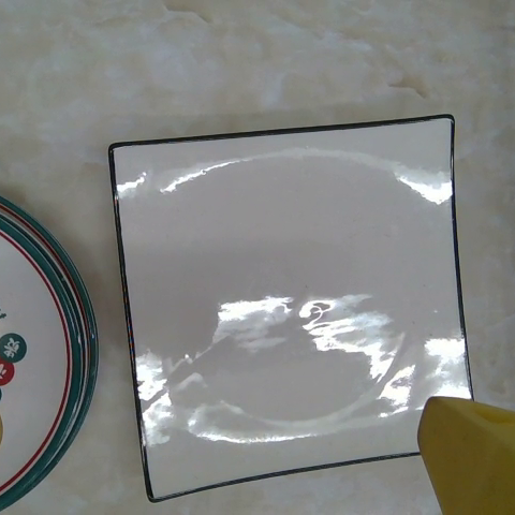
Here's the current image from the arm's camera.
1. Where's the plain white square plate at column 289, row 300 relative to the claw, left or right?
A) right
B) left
A) right
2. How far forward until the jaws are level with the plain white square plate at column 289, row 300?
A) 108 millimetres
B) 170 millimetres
B) 170 millimetres
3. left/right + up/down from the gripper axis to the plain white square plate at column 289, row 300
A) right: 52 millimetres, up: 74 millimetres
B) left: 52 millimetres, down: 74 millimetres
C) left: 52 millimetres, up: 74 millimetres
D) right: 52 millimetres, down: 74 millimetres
D) right: 52 millimetres, down: 74 millimetres
